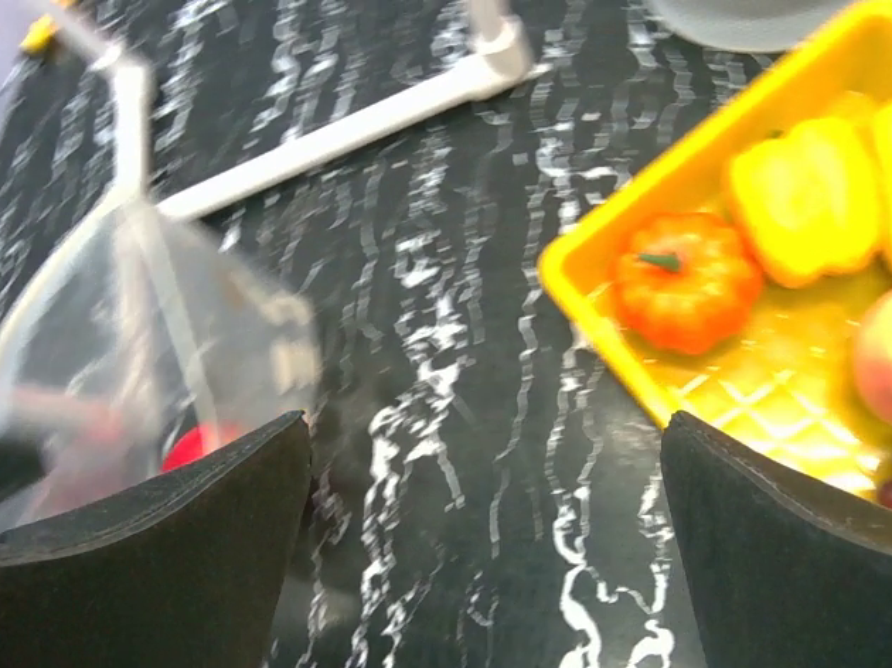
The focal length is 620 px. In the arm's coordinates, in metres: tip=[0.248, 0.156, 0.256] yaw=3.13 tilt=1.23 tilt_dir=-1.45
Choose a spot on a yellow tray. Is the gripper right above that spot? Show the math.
Yellow tray: pixel (768, 388)
Going straight down, the gripper lands at: (617, 499)
Gap right in the picture ≈ 0.091 m
Gap up in the picture ≈ 0.059 m
Picture right, in the arm's axes = (cos(yaw), sin(yaw)) = (cos(3.13), sin(3.13)) = (-1.000, 0.012)
Picture up, in the arm's axes = (-sin(yaw), cos(yaw)) = (-0.012, -1.000)
Move = gap right × picture right + gap up × picture up = 0.091 × (-1.000, 0.012) + 0.059 × (-0.012, -1.000) = (-0.092, -0.058) m
Goal = tip + move = (0.248, 0.156) + (-0.092, -0.058) = (0.156, 0.098) m
Distance to move = √((-0.092)² + (-0.058)²) = 0.109 m
Lined up (within 0.02 m)? 0.109 ≥ 0.02, so no
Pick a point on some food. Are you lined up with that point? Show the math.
Food: pixel (688, 276)
Going straight down, the gripper lands at: (617, 499)
Gap right in the picture ≈ 0.056 m
Gap up in the picture ≈ 0.112 m
Picture right, in the arm's axes = (cos(yaw), sin(yaw)) = (cos(3.13), sin(3.13)) = (-1.000, 0.012)
Picture up, in the arm's axes = (-sin(yaw), cos(yaw)) = (-0.012, -1.000)
Move = gap right × picture right + gap up × picture up = 0.056 × (-1.000, 0.012) + 0.112 × (-0.012, -1.000) = (-0.057, -0.111) m
Goal = tip + move = (0.248, 0.156) + (-0.057, -0.111) = (0.191, 0.045) m
Distance to move = √((-0.057)² + (-0.111)²) = 0.125 m
Lined up (within 0.02 m)? 0.125 ≥ 0.02, so no
